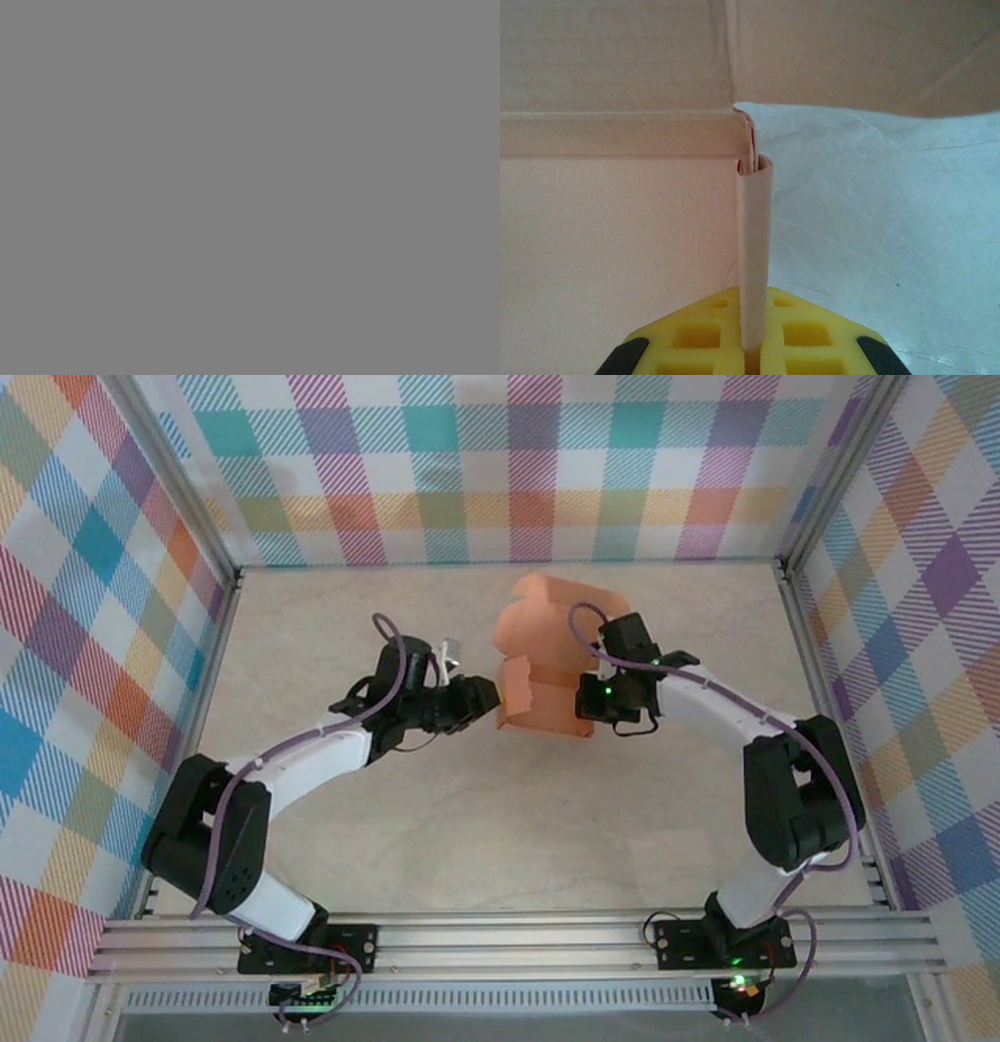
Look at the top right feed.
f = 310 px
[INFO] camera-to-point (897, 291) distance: 14.6 centimeters
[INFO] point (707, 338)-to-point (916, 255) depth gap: 7.1 centimeters
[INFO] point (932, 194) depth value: 13.7 centimeters
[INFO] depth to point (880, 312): 15.0 centimeters
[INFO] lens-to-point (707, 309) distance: 7.6 centimeters
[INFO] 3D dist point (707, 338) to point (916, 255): 11.3 centimeters
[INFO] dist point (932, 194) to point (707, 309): 11.5 centimeters
